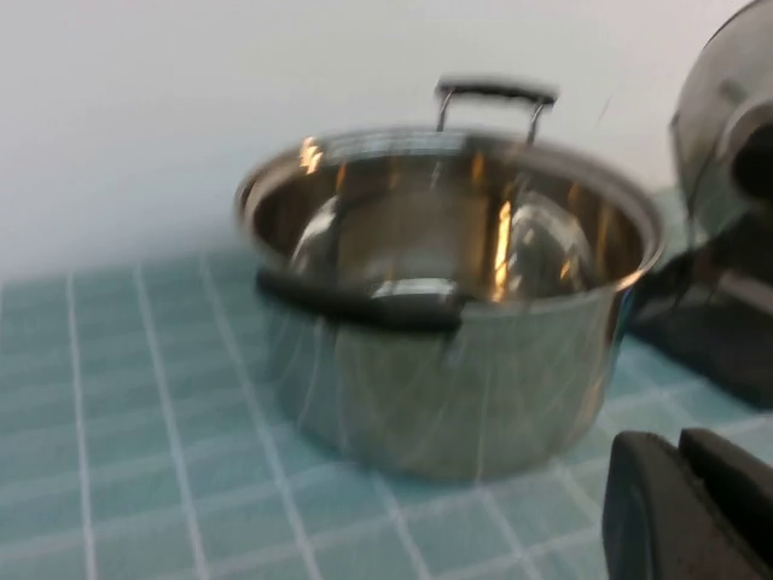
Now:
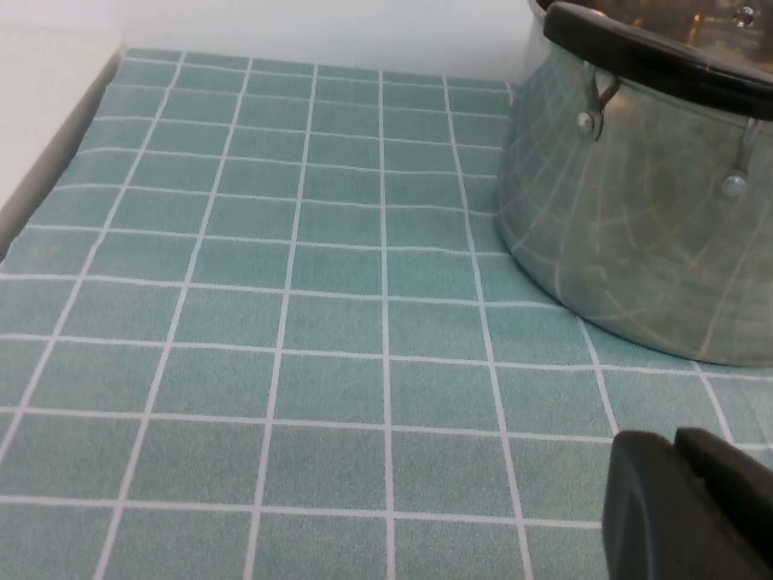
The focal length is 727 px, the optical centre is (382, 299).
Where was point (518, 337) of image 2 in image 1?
[323, 508]
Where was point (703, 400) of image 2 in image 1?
[489, 518]
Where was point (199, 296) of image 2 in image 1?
out of view
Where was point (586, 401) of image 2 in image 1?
[395, 555]
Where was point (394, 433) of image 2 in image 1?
out of view
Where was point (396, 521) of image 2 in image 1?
out of view
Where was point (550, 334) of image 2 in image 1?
[350, 494]
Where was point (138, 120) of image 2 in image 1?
out of view
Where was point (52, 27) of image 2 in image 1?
out of view
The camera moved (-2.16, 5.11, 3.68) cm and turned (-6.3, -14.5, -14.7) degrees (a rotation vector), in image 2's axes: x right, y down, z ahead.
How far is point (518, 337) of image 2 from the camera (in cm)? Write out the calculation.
In image 1: (323, 508)
Lens distortion: small
With the camera's turn undone = (323, 508) rotated by (6.3, 14.5, 14.7) degrees = (465, 427)
Shift in y = 427 − 337 = 90 px
Pixels from centre = 427 − 299 = 128 px
Depth = (focal length × move down − pixels from centre × move ahead) / shift = (727 × 5.11 − 128 × 3.68) / 90 = (3714.97 − 471.04) / 90 = 3243.93 / 90 = 36.0 cm
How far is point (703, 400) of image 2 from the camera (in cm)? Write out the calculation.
In image 1: (489, 518)
Lens distortion: small
With the camera's turn undone = (489, 518) rotated by (6.3, 14.5, 14.7) degrees = (627, 489)
Shift in y = 489 − 400 = 89 px
Pixels from centre = 489 − 299 = 190 px
Depth = (focal length × move down − pixels from centre × move ahead) / shift = (727 × 5.11 − 190 × 3.68) / 89 = (3714.97 − 699.2) / 89 = 3015.77 / 89 = 33.9 cm
